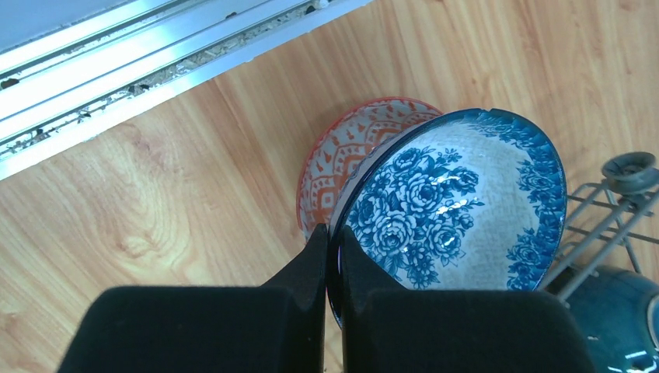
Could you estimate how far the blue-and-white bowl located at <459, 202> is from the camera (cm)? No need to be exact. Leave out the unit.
18
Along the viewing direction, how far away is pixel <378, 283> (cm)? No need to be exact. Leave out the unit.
8
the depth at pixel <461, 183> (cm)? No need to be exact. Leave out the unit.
18
